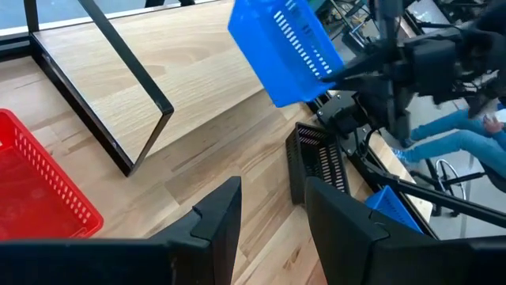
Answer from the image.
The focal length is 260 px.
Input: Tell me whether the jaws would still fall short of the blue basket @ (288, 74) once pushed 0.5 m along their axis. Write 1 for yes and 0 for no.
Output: 0
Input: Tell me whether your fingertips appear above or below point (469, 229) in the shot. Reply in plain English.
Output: In the shot, the fingertips are above point (469, 229).
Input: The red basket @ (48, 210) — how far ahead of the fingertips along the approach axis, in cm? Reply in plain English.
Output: The gripper's remaining advance to be level with the red basket @ (48, 210) is 14.2 cm.
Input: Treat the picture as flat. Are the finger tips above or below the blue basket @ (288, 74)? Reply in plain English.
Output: In the picture, the finger tips are below the blue basket @ (288, 74).
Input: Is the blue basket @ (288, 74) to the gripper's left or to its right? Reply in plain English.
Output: Aligning the TCP with the blue basket @ (288, 74) requires a shift to the right.
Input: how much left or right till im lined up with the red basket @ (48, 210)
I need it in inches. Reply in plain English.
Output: Measured sideways from the fingers, the position of the red basket @ (48, 210) is 9.5 in left.
